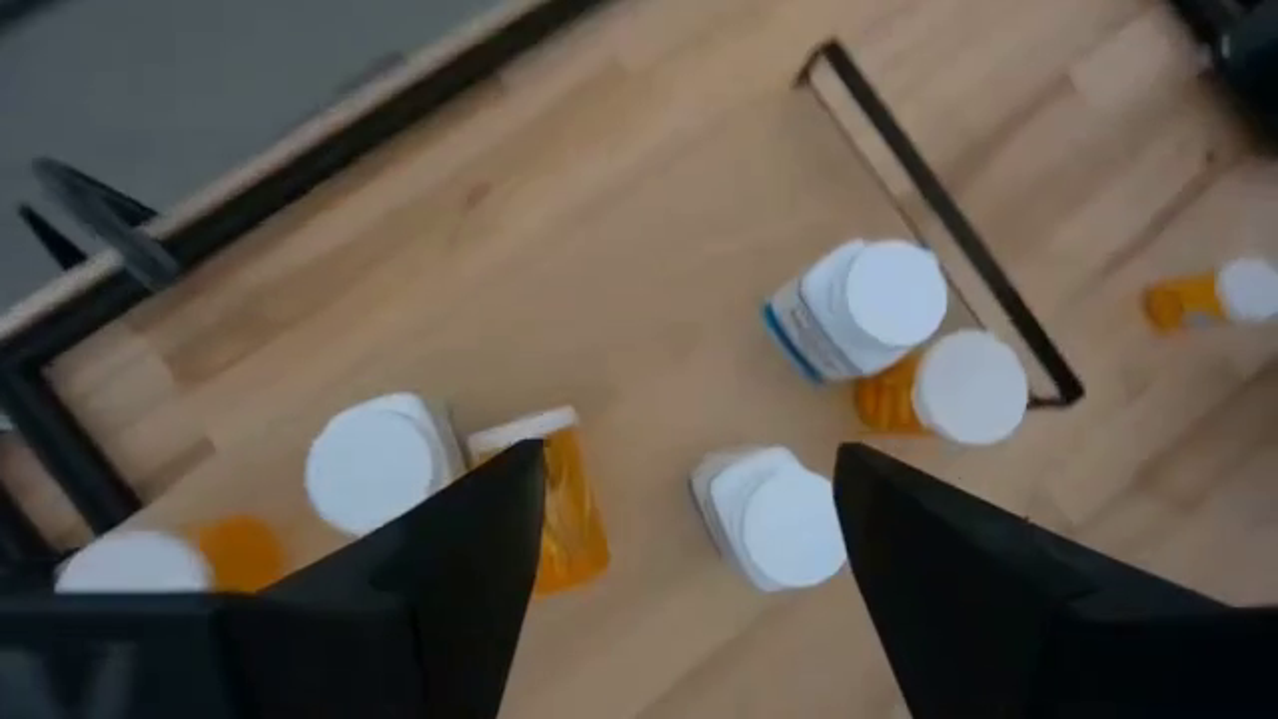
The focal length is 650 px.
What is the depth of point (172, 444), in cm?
40.7
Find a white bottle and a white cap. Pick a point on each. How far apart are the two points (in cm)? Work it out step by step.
White bottle: at (765, 502), depth ≈ 21.6 cm
White cap: at (969, 380), depth ≈ 24.7 cm
Difference in the image plane ≈ 9.3 cm
Depth difference = 24.7 − 21.6 = 3.1 cm
Straight-line distance = √(difference in the image plane² + depth difference²) = √(9.3² + 3.1²) = 9.8 cm
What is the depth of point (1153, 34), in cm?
52.8
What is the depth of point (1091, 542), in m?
0.474
